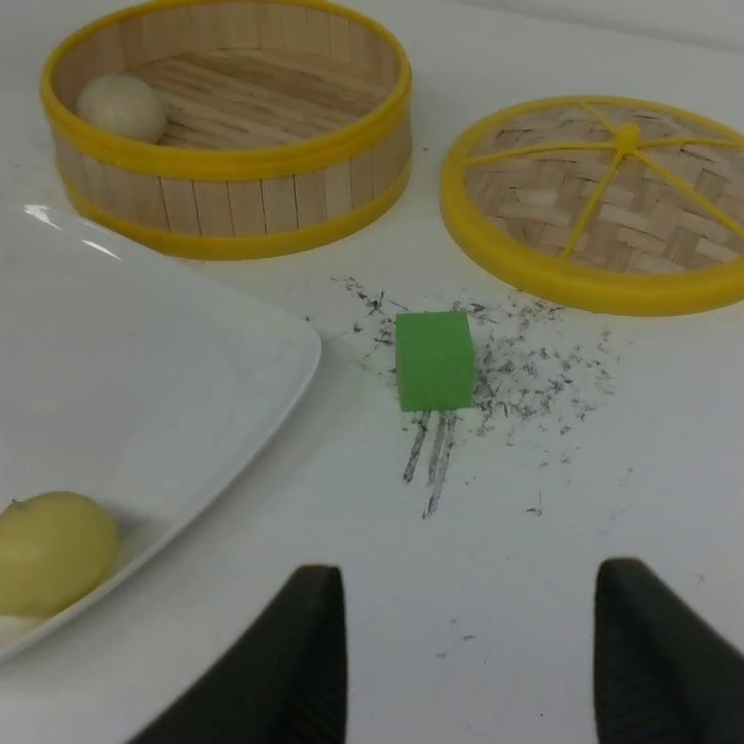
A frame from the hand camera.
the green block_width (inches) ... 1.4
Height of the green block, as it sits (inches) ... 1.4
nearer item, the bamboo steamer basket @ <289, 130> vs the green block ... green block
